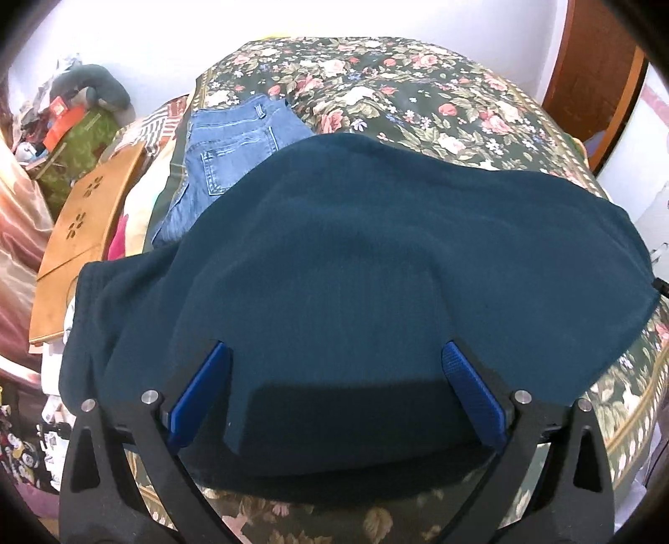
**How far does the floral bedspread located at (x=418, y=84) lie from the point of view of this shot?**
~29.5 cm

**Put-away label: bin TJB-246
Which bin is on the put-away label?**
TJB-246

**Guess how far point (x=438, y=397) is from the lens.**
~10.0 cm

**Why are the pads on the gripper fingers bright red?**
They aren't red, the pads on the gripper fingers are blue.

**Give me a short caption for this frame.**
Gripper over clothes on a bed

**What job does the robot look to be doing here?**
It looks to be handling laundry, maybe picking up or folding a dark garment.

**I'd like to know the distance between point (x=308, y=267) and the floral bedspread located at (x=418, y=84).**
~34.6 cm

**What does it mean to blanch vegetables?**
Boil briefly, then chill in ice water

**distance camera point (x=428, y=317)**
~12.1 cm

